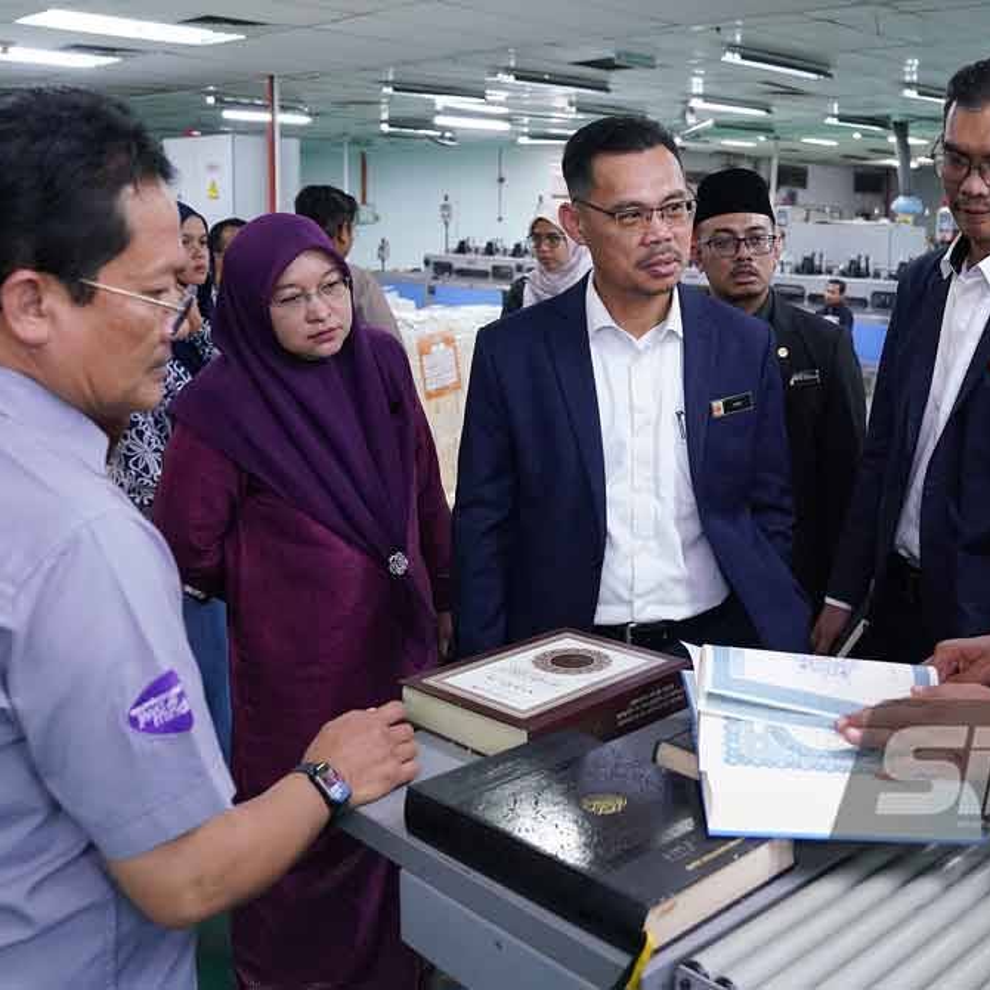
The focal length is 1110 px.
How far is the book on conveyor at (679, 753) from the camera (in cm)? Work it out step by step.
Endpoints: (687, 732), (687, 778)
Physical size ≈ 4.3 cm
Apparent size = 778 - 732 = 46 px
Distance = focal length × physical size / apparent size = 1110 × 4.3 / 46 = 103.8 cm
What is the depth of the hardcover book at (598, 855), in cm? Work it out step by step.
Endpoints: (404, 804), (793, 862)
Physical size ≈ 31.6 cm
Apparent size = √((793 - 404)² + (862 - 804)²) = 393 px
Distance = focal length × physical size / apparent size = 1110 × 31.6 / 393 = 89.3 cm
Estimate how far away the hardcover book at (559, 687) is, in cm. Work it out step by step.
Endpoints: (406, 712), (684, 665)
Physical size ≈ 30.2 cm
Apparent size = √((684 - 406)² + (712 - 665)²) = 282 px
Distance = focal length × physical size / apparent size = 1110 × 30.2 / 282 = 118.9 cm
